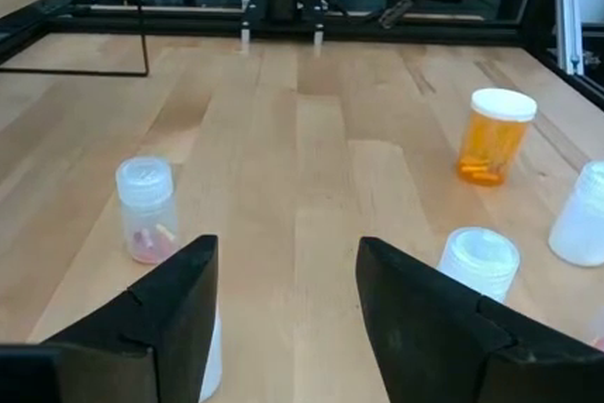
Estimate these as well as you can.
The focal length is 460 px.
1. Seen through the back of a slide of this image, which side holds the orange bottle at pixel (503, 113), right or left?
Left.
2. If you had to point to where the orange bottle at pixel (503, 113) is, would you point right or left of centre?
Right.
